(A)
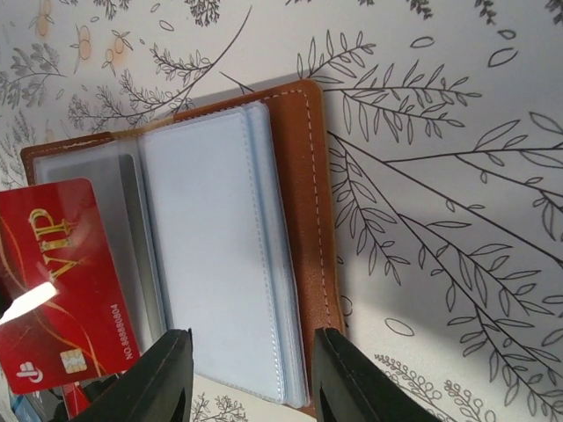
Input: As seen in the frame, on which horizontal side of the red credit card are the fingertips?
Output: Right
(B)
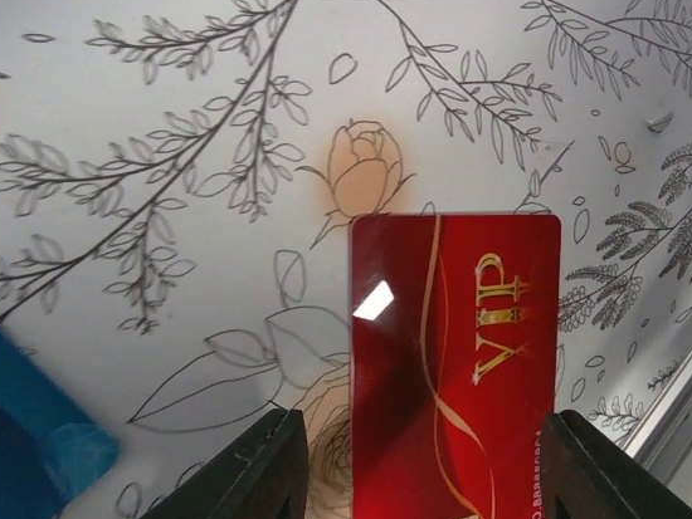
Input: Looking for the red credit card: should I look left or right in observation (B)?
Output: Right
